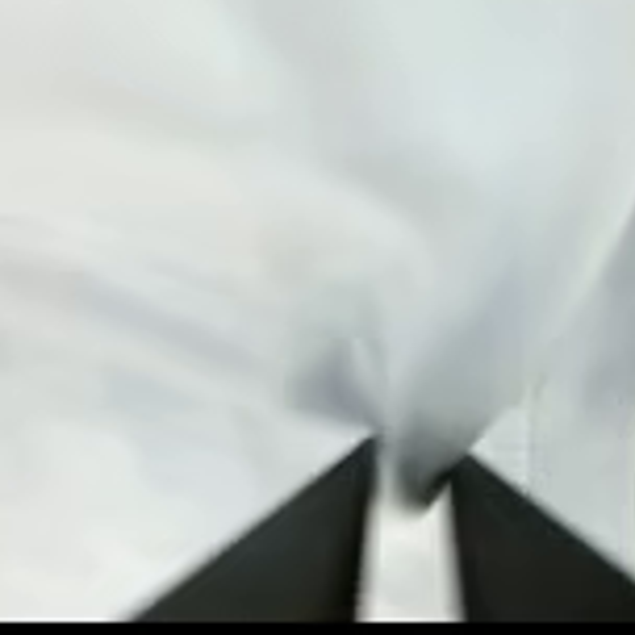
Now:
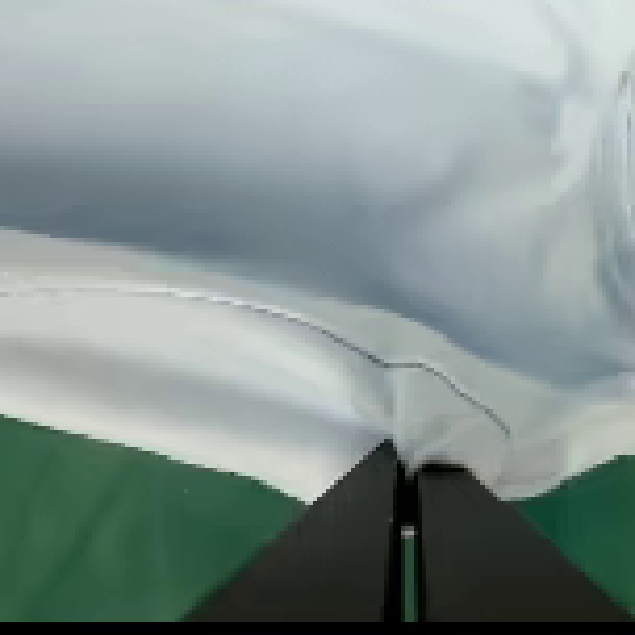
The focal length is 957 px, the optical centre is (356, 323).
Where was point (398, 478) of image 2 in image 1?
on the gripper
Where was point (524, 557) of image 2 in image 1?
on the gripper
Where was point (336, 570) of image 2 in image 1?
on the gripper
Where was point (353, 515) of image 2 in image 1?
on the gripper
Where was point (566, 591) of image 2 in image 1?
on the gripper
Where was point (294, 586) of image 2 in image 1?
on the gripper
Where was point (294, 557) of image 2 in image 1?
on the gripper
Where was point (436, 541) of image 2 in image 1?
on the gripper
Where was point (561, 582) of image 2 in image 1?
on the gripper
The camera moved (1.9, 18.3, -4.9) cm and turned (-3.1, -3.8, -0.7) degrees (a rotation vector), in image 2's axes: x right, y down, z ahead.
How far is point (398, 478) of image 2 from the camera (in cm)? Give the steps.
Match in image 1: it moves with the camera, so can't triangulate
Depth by eye ≈ 15.0 cm
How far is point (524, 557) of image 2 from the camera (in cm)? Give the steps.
Match in image 1: it moves with the camera, so can't triangulate
Depth by eye ≈ 11.8 cm
